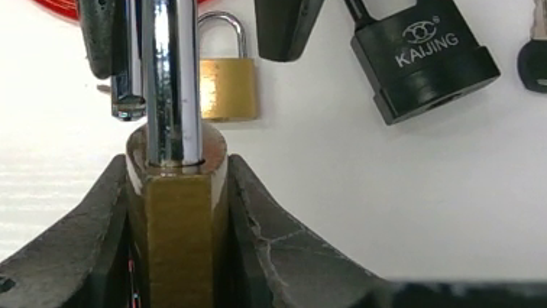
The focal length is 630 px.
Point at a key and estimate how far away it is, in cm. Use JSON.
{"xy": [546, 58], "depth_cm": 31.4}
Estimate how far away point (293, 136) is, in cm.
31.8
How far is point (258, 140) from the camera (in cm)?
31.8
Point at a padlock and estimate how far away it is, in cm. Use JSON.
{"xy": [427, 64], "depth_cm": 29.5}
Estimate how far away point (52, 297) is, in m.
0.069
